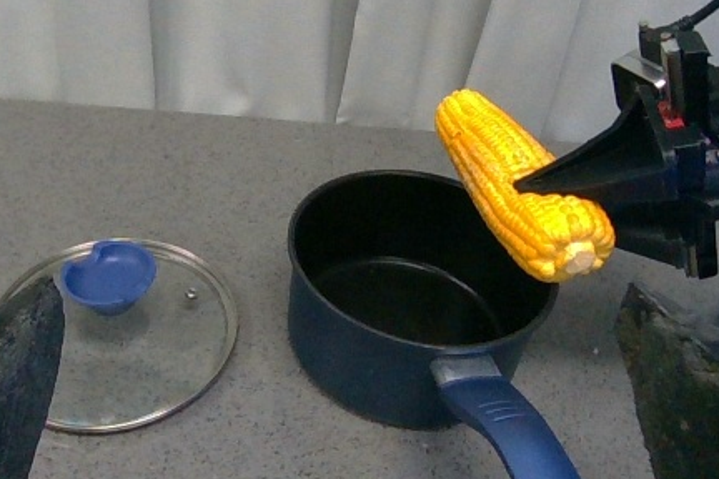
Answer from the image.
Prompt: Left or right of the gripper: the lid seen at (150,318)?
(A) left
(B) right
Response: (A)

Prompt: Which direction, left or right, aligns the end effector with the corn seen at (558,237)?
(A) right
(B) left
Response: (A)

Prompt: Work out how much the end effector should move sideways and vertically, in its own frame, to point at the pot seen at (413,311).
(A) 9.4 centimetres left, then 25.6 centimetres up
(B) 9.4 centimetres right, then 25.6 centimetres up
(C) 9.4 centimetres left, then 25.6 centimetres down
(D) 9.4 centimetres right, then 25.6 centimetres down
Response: (D)

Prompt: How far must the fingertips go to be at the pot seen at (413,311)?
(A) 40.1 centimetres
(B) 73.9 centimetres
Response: (A)

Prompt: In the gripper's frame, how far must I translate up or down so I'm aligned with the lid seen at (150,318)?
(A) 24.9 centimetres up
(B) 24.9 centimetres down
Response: (B)

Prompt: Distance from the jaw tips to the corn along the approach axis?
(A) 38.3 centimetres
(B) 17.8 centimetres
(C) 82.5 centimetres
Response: (B)

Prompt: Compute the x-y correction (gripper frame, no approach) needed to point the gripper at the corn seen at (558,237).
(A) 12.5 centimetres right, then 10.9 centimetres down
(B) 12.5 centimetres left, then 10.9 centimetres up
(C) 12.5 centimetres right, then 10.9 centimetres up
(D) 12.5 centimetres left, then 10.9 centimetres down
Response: (A)

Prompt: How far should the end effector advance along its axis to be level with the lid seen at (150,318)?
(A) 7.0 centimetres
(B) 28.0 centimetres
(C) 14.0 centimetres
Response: (B)

